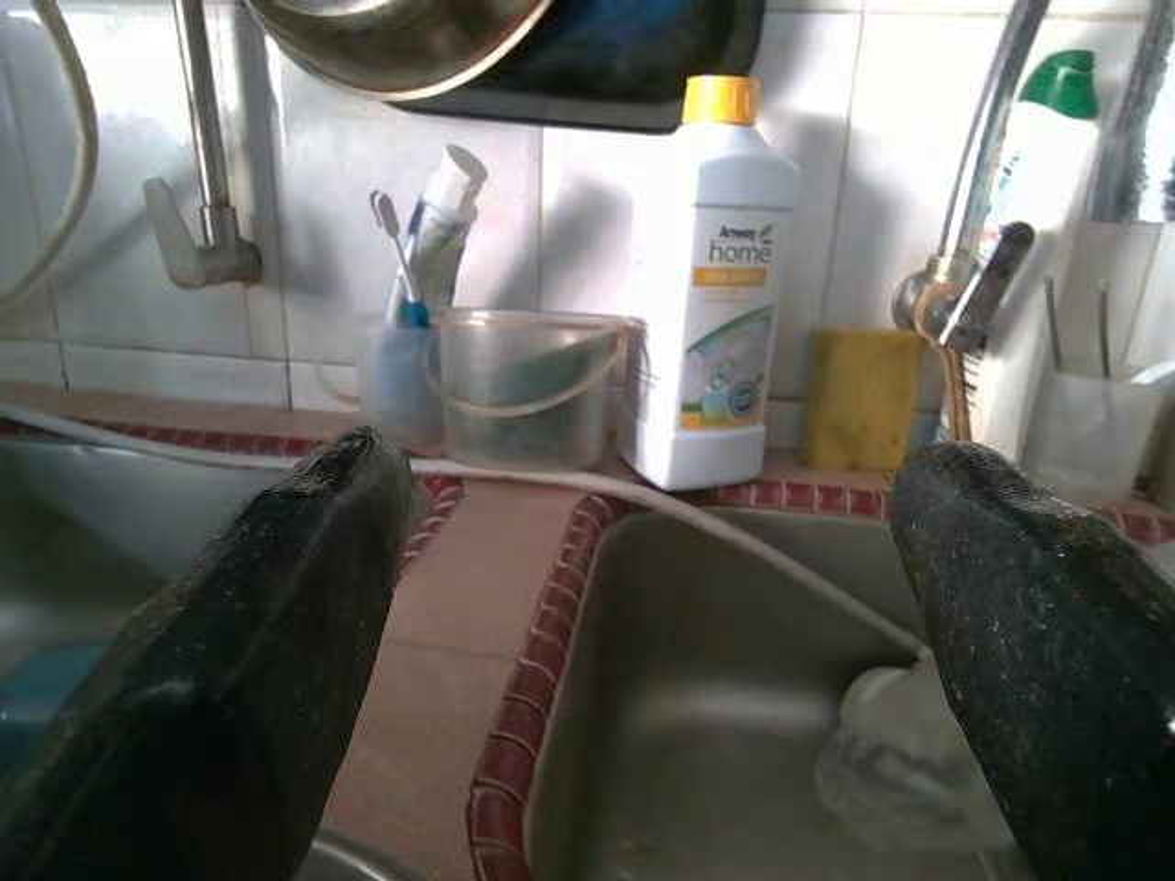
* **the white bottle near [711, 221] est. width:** 8.3cm
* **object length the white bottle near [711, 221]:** 22.4cm
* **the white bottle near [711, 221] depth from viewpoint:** 38.3cm
